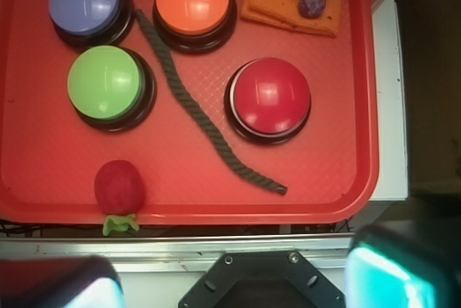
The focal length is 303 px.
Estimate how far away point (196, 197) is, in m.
0.298
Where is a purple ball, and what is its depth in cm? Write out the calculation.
Location: (313, 3)
Opposite edges: (298, 3), (325, 3)
Span in the image = 325 - 298 = 27 px
Real span ≈ 2.6 cm
Depth = focal length × real span / span in the image = 303 × 2.6 / 27 = 29.2 cm
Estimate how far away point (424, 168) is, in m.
0.320
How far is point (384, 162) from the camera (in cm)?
30.8
